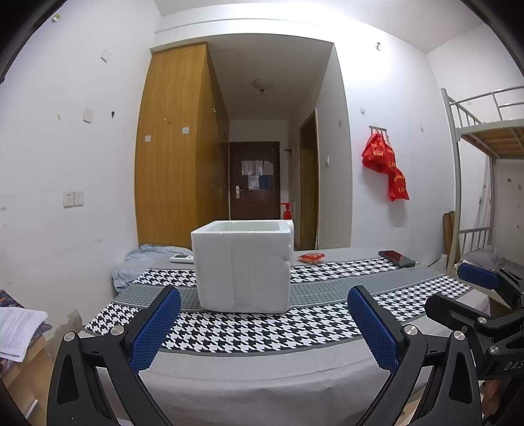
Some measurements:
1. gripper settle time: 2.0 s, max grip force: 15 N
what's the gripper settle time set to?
2.0 s
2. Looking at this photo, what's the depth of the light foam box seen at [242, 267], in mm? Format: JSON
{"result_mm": 349}
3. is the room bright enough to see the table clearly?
Yes, the room is brightly lit and the table is easy to see.
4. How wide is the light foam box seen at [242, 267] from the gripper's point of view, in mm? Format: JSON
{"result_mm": 176}
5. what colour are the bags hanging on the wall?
red
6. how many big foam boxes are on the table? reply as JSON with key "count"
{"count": 1}
